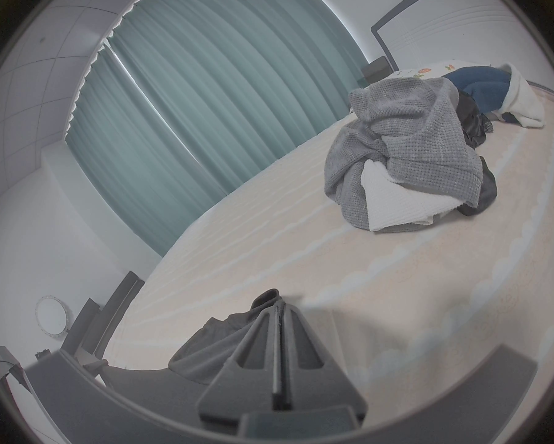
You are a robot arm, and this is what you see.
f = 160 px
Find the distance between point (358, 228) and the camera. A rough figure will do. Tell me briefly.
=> About 0.18 metres.
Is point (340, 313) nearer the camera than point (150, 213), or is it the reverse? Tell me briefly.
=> Point (340, 313), by the look of it.
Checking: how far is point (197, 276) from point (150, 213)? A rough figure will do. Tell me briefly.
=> Looks like 1.93 metres.
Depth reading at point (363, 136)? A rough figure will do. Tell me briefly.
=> Approximately 0.19 metres.
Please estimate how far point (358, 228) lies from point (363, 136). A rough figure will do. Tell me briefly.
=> Just about 0.13 metres.
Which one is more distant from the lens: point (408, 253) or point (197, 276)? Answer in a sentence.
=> Point (197, 276) is the farther one.
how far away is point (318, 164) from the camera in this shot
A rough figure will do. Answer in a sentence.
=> It's 0.46 metres away.
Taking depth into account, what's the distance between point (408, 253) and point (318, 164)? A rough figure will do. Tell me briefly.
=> About 0.40 metres apart.
